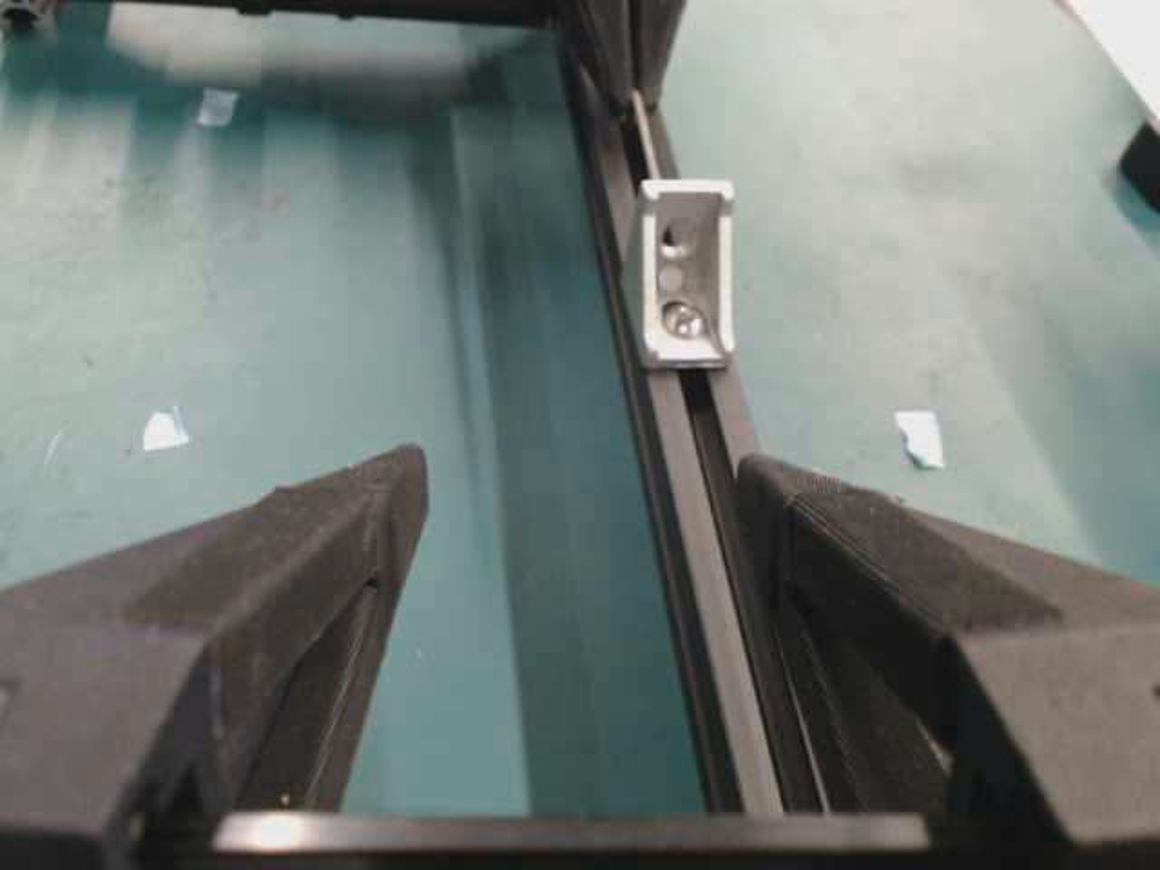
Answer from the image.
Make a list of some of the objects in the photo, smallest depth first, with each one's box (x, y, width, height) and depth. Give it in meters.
- black plastic part: [678, 370, 158, 442]; 0.188 m
- black plastic part: [562, 56, 192, 756]; 0.233 m
- silver metal bracket: [622, 179, 112, 191]; 0.250 m
- white paper scrap: [141, 406, 49, 45]; 0.258 m
- white paper scrap: [895, 410, 51, 59]; 0.290 m
- white paper scrap: [198, 89, 41, 38]; 0.340 m

